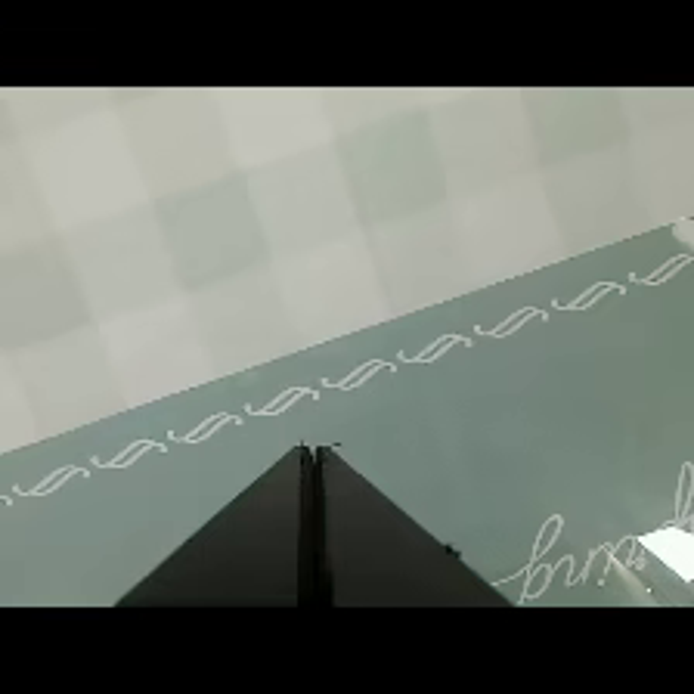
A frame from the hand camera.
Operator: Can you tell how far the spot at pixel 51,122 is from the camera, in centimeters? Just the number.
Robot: 29.4
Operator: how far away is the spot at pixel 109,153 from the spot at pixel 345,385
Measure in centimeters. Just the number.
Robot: 13.6
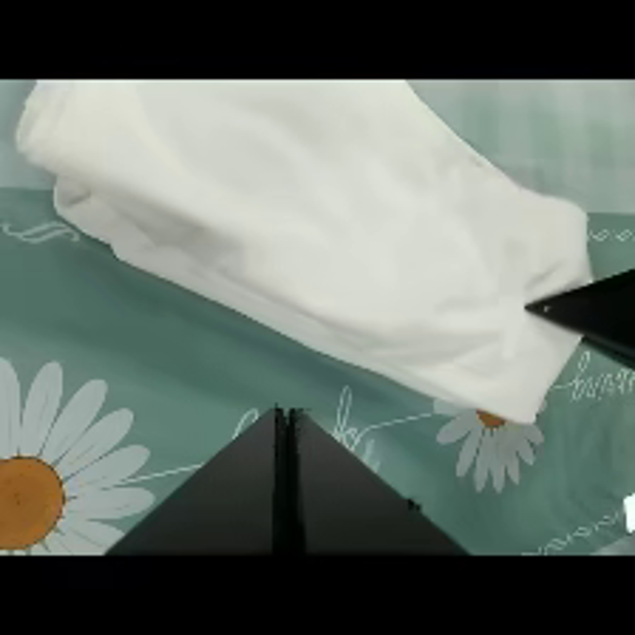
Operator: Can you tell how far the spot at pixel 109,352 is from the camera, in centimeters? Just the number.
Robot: 31.0
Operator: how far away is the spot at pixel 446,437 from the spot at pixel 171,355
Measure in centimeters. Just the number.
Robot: 19.9
